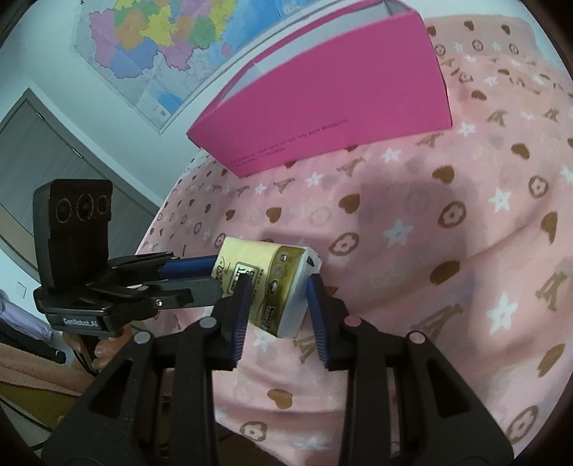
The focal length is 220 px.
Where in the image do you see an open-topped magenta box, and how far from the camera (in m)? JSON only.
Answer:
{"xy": [322, 100], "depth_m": 0.166}

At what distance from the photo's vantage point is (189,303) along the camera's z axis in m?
0.12

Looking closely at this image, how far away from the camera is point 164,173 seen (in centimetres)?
103.6

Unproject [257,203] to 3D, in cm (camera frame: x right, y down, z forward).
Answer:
(-2.3, -2.5, 25.0)

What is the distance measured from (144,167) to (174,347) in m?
1.29

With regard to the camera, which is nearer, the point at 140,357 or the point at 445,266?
the point at 140,357

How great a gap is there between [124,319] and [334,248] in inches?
5.68

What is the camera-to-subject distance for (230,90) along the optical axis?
12.49 inches

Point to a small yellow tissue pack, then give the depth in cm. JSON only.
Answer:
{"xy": [267, 276], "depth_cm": 12.6}

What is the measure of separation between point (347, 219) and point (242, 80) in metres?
0.33

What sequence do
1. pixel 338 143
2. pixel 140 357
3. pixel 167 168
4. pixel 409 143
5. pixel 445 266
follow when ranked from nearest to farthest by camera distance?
pixel 140 357 < pixel 445 266 < pixel 409 143 < pixel 338 143 < pixel 167 168

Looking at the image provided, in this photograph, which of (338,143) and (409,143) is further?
(338,143)

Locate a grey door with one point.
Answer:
[54,161]

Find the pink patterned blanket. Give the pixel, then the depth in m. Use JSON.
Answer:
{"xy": [466, 222], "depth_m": 0.095}

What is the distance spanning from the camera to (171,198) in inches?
20.01

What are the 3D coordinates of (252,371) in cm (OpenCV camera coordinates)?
(-1.8, 10.4, 13.1)

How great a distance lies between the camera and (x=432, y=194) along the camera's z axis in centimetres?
12.1

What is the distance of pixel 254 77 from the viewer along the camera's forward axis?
35.6cm

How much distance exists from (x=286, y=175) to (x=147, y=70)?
2.044ft

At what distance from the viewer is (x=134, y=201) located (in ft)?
4.23

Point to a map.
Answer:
(161, 43)

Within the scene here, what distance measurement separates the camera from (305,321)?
0.13 m
